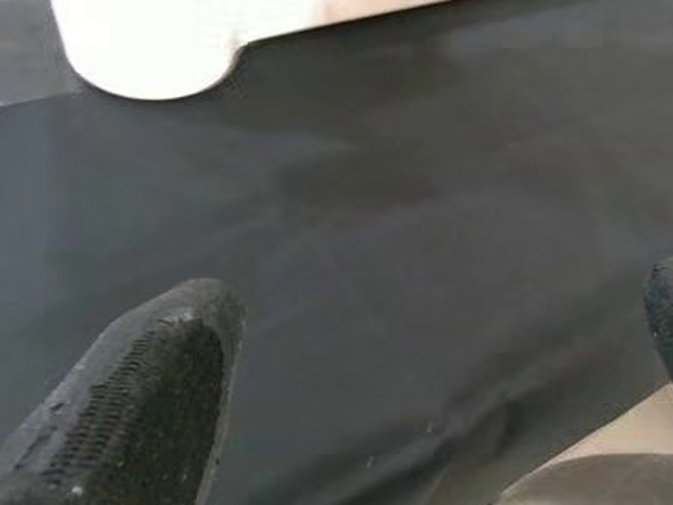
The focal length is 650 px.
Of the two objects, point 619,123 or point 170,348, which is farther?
point 619,123

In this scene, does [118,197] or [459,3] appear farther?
[459,3]

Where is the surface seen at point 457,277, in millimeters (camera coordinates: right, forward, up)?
(36, 188, -8)

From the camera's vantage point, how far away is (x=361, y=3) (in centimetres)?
24.5

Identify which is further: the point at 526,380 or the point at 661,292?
the point at 526,380

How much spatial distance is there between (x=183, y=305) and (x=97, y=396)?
0.062 ft

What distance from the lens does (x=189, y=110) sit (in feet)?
0.70

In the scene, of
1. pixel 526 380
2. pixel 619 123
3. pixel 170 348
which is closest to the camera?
pixel 170 348

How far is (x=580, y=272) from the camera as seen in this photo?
19.6cm

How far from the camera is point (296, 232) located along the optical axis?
0.19 meters

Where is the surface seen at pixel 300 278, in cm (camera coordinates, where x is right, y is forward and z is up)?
(-1.0, 17.9, -0.7)

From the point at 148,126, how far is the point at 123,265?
5.3 centimetres

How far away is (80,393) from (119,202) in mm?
120

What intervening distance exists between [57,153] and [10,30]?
57mm

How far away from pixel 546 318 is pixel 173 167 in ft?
0.39

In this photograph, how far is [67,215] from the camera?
0.18 meters

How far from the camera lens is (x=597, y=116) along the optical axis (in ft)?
0.80

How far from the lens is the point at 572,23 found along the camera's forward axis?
0.28 metres

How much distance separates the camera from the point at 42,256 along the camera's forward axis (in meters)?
0.17

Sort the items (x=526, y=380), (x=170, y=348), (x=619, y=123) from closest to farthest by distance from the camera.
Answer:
(x=170, y=348), (x=526, y=380), (x=619, y=123)

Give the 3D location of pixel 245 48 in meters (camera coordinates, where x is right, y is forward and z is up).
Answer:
(-0.033, 0.236, 0.075)

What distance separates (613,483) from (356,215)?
0.27 metres

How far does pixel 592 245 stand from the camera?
0.666ft
